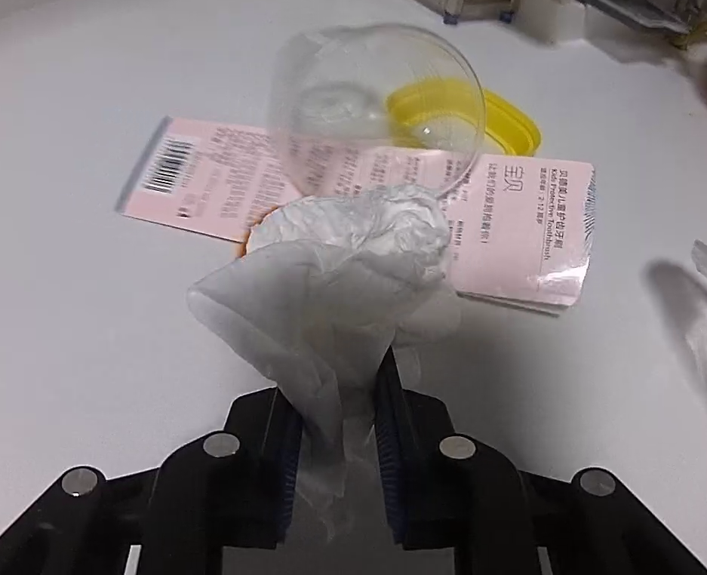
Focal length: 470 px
[request] The tissue near <339, 281> — depth (mm)?
[reply] 108 millimeters.
[request] For the log: distance between the tissue near <339, 281> and the spot at pixel <702, 308> (mm)?
[reply] 196 millimeters.
[request] Which is closest to the camera between the spot at pixel <618, 56> and the spot at pixel <702, 308>?
[reply] The spot at pixel <702, 308>.
[request] If I'm looking through this camera, how far away is the spot at pixel <133, 11> (mm)?
[reply] 292 millimeters.
[request] The spot at pixel <159, 164>: more than 100 millimeters from the lens or not? Return a boolean.
[reply] True
[request] Find the real distance, not the image one, between the spot at pixel <78, 288> and the spot at pixel <127, 414>. Give it in mm.
[reply] 56 millimeters.
[request] distance from camera to the spot at pixel <78, 288> (mm)?
[reply] 152 millimeters.
